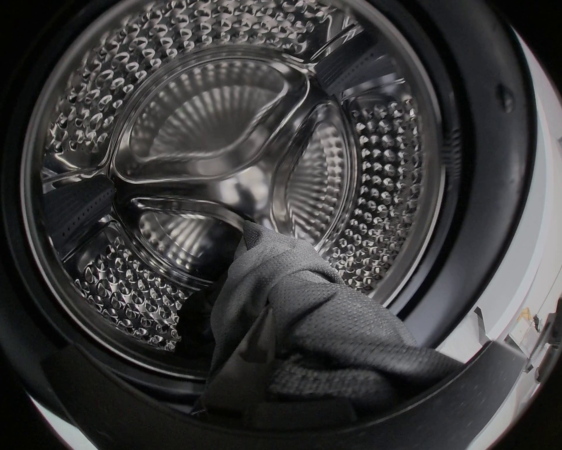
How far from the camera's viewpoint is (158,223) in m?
0.236

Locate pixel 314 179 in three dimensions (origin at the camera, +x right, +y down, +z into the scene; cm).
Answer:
(6.7, -9.0, 29.1)

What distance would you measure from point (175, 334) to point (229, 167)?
0.287m

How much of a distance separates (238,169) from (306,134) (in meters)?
0.134

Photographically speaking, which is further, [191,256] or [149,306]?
[191,256]

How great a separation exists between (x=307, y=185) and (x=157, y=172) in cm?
26.9

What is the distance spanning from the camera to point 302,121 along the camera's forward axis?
22.8 cm

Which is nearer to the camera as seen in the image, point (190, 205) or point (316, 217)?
point (190, 205)

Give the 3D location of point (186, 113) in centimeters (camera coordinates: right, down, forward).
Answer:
(-14.9, -17.5, 18.2)

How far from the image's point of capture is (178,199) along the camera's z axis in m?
0.223

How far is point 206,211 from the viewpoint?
9.55 inches

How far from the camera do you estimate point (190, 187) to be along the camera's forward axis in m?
0.219

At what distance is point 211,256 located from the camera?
31.0 centimetres

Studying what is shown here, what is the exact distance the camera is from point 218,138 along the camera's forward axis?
0.203 meters

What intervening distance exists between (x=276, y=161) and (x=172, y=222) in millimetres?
216

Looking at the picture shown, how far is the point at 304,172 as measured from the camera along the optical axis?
27.5 centimetres
